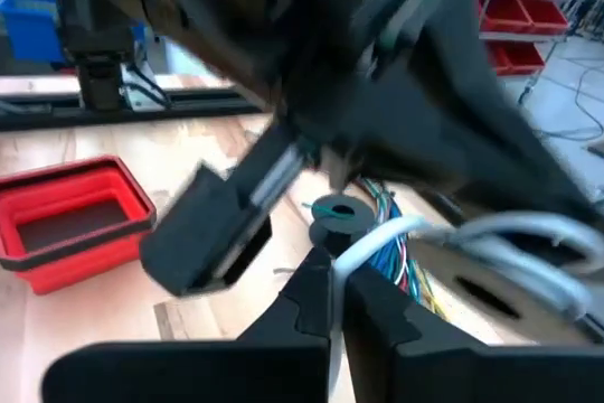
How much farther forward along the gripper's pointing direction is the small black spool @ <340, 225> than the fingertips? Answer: Roughly 24.1 centimetres
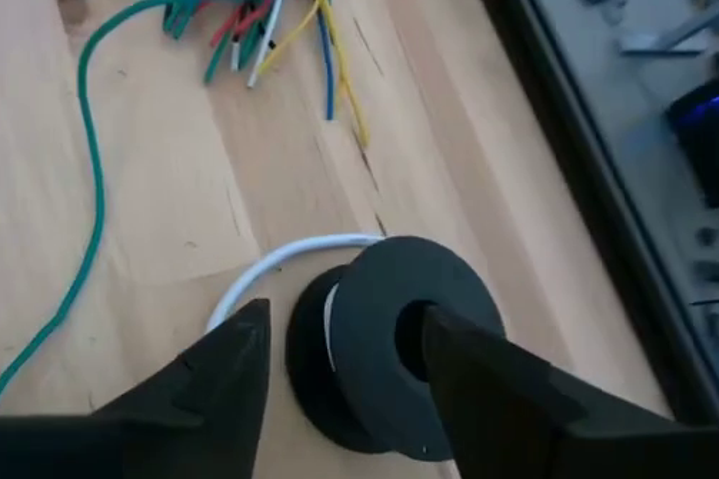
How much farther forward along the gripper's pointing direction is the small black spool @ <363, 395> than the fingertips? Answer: Roughly 0.8 centimetres
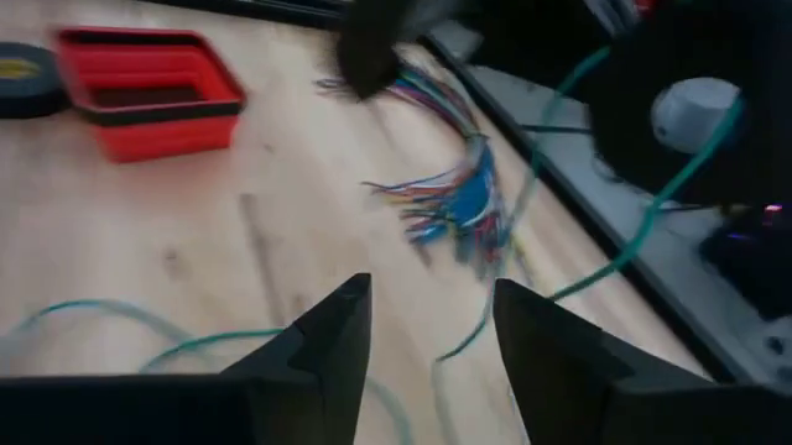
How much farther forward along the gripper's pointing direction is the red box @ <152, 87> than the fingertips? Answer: Roughly 28.8 centimetres
